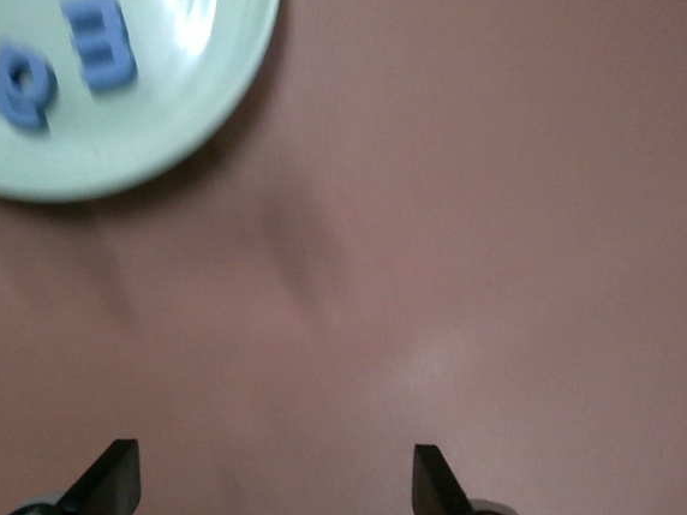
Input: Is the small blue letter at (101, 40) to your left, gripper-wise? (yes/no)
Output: Yes.
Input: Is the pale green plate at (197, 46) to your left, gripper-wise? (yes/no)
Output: Yes.
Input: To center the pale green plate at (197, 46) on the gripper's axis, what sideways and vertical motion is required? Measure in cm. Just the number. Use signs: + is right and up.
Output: [-4.0, 17.0]
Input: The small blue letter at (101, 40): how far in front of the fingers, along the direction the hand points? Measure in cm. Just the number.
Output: 5.3
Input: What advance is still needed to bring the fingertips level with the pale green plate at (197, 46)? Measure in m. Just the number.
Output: 0.063
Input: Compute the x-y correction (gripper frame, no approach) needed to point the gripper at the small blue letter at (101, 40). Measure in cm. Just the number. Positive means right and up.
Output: [-8.0, 16.8]
